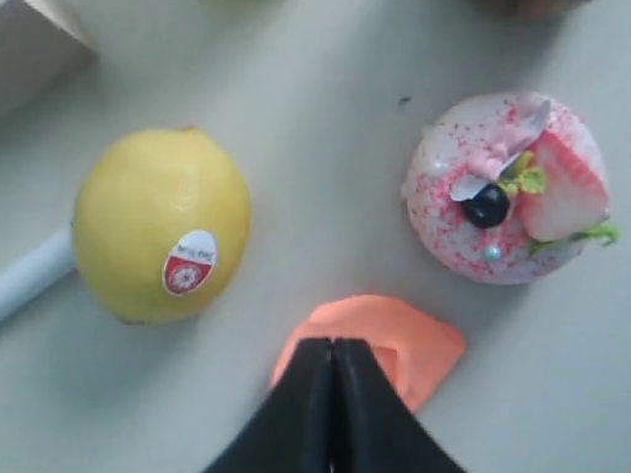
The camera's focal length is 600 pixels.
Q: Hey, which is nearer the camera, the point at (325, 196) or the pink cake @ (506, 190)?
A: pink cake @ (506, 190)
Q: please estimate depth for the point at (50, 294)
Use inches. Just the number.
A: 9.8
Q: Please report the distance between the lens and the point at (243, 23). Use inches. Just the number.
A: 9.6
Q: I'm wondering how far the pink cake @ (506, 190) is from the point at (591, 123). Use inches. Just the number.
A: 2.8
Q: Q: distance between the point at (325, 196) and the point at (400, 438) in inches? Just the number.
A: 6.7
